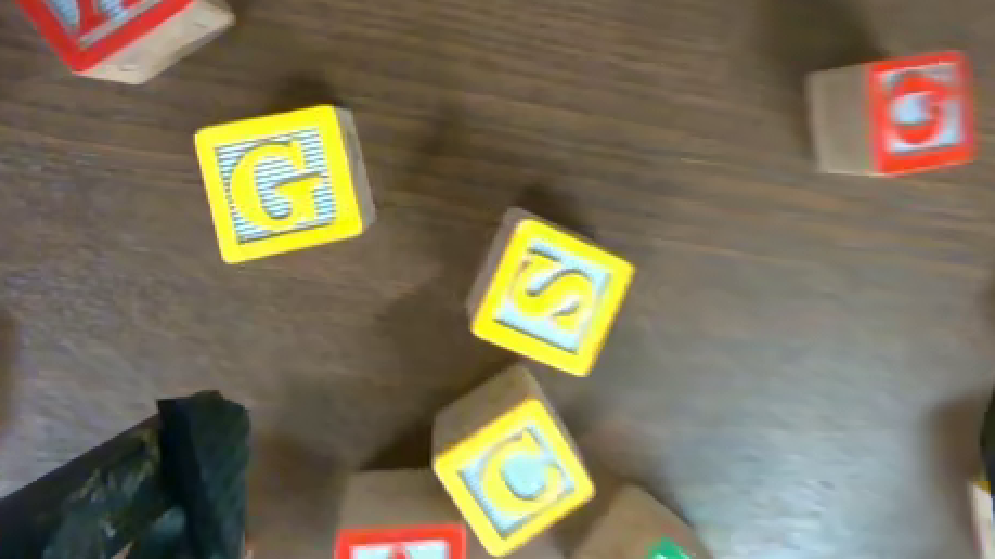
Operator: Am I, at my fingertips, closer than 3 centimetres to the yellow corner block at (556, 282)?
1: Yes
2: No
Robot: 2: No
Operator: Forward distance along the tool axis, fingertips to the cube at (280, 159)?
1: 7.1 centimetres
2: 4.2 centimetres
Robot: 1: 7.1 centimetres
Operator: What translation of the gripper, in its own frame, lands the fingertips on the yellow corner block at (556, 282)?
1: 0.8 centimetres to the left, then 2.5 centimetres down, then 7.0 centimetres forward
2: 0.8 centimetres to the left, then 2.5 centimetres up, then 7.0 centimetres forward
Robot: 1: 0.8 centimetres to the left, then 2.5 centimetres down, then 7.0 centimetres forward
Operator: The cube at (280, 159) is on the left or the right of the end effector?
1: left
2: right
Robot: 1: left
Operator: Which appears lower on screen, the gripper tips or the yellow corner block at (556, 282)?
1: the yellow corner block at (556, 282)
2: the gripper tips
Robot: 2: the gripper tips
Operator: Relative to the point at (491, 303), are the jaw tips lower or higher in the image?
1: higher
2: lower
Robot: 2: lower
